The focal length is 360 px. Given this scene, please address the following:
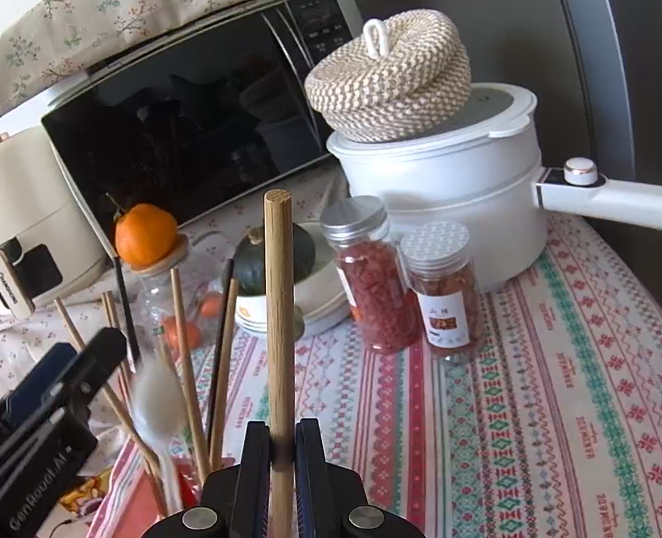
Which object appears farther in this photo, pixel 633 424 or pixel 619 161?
pixel 619 161

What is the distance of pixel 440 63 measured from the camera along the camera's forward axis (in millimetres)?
340

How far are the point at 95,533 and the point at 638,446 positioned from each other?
483 mm

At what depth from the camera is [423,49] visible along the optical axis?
0.334 meters

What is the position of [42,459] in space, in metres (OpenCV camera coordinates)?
(-0.093, 0.060, 0.106)

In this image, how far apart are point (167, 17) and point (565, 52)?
50.5cm

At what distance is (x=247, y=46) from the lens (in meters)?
0.529

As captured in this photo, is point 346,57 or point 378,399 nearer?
point 378,399

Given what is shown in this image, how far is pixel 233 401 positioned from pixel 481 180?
33.0cm

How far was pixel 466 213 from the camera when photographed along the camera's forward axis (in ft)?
1.270

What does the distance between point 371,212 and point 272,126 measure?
30.3 centimetres

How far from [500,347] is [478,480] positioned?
0.140 metres

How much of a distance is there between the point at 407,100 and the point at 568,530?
1.154 ft

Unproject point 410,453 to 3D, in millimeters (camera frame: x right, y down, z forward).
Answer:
(66, 144, 315)

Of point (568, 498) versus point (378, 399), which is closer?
point (568, 498)

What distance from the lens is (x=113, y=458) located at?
2.108 feet

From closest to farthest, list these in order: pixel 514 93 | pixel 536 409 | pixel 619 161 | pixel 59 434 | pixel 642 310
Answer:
pixel 59 434 < pixel 536 409 < pixel 642 310 < pixel 514 93 < pixel 619 161

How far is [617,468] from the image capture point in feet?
0.766

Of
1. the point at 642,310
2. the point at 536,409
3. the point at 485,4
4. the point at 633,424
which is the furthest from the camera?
the point at 485,4

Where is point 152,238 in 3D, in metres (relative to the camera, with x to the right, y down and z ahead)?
(-0.206, -0.038, 0.471)

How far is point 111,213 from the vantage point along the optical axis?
54.2 centimetres

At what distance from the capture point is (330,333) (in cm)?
47.9

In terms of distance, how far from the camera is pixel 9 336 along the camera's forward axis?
1.844 feet
